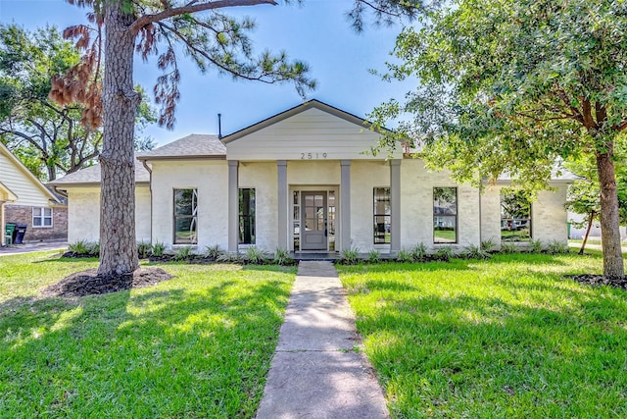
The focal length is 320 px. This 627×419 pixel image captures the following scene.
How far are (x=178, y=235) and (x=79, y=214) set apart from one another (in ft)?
14.9

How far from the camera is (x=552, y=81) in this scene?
12.8 feet

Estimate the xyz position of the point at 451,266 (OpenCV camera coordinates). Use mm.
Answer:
(3806, 1571, 8812)

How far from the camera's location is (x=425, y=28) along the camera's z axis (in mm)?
6844

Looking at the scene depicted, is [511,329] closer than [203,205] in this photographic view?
Yes

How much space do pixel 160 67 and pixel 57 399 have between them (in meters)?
9.00

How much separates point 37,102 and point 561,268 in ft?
99.9

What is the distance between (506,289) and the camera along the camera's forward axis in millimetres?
5961

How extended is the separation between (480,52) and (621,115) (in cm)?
250

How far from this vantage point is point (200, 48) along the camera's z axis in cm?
884

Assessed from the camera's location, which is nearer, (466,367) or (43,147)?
(466,367)

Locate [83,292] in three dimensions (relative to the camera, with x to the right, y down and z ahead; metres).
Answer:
(-4.37, 1.58, 6.07)

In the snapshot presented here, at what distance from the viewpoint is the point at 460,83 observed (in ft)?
20.4

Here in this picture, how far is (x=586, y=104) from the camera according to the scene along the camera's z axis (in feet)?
19.8

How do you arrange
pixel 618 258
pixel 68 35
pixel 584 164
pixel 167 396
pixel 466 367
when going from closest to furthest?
pixel 167 396 < pixel 466 367 < pixel 618 258 < pixel 68 35 < pixel 584 164

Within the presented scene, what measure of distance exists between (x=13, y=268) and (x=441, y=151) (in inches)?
478

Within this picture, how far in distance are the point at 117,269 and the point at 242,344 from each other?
4961 millimetres

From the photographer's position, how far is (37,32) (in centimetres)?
2241

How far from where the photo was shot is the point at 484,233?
11.7 meters

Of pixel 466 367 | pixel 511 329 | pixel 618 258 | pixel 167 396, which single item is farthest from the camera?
pixel 618 258

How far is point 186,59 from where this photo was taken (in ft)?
30.2

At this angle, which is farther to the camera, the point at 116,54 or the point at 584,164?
the point at 584,164

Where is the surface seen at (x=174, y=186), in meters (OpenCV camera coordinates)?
(-4.89, -0.79, 11.23)
